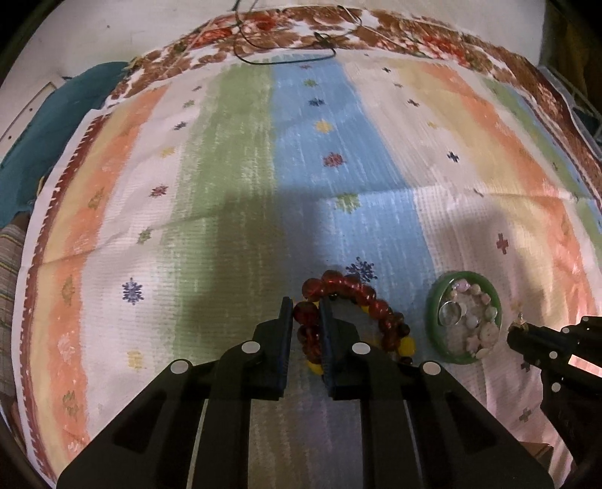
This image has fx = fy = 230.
In this photo, of the surface at (389, 65) and the striped cloth near (225, 169), the more distant one is the surface at (389, 65).
Between the surface at (352, 430) and the surface at (256, 99), the more distant from the lens is the surface at (256, 99).
The surface at (424, 282) appears at a camera distance of 0.156 m.
For the surface at (330, 112) versus the surface at (403, 424), closer to the camera is the surface at (403, 424).
From where the picture was taken, the surface at (310, 88) is about 0.276 m away.
